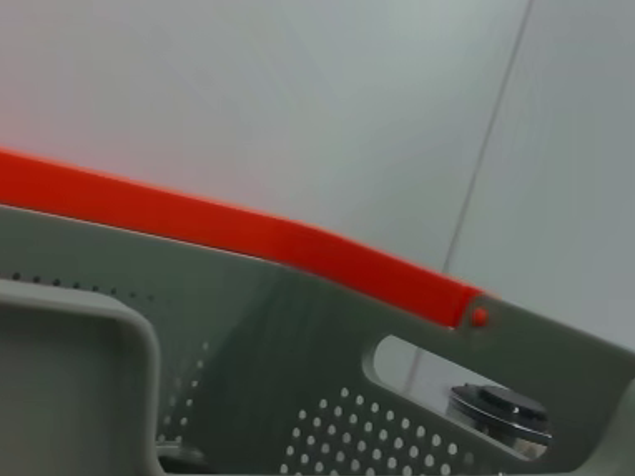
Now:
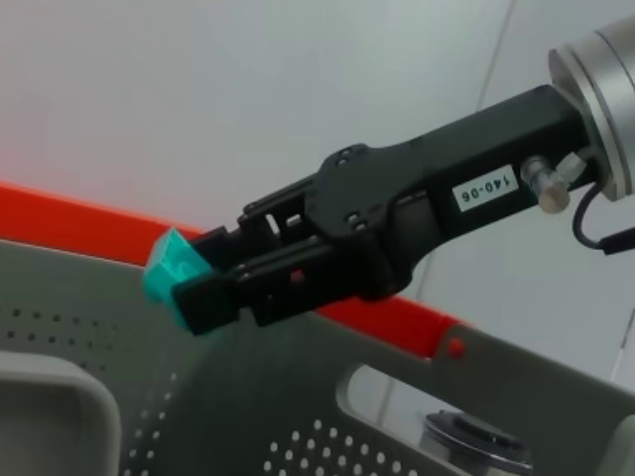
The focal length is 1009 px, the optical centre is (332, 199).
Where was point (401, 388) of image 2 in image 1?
[426, 359]
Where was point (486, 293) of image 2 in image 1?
[511, 271]
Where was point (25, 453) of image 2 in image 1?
[73, 379]
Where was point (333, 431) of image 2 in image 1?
[359, 399]
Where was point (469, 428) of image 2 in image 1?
[493, 400]
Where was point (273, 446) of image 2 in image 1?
[301, 414]
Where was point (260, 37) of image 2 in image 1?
[287, 18]
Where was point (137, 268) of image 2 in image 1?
[170, 241]
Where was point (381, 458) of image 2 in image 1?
[406, 423]
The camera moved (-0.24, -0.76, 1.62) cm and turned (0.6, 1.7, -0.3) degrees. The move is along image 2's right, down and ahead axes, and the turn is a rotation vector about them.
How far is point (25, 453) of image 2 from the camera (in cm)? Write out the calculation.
In image 1: (73, 379)
Lens distortion: small
Without the rotation = (73, 379) rotated by (-0.6, -1.7, 0.3) degrees = (39, 390)
Shift in y = 390 − 453 = -63 px
Pixels from centre = 390 − 199 = 191 px
Depth = (focal length × move down − pixels from centre × move ahead) / shift = (1009 × (-0.76) − 191 × 1.62) / (-63) = (-766.84 − 309.42) / (-63) = -1076.26 / (-63) = 17.1 cm
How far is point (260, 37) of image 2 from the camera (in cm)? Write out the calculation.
In image 1: (287, 18)
Lens distortion: small
Without the rotation = (287, 18) rotated by (-0.6, -1.7, 0.3) degrees = (258, 28)
Shift in y = 28 − 37 = -9 px, too small to triangulate
Depth by eye ≈ 53.2 cm
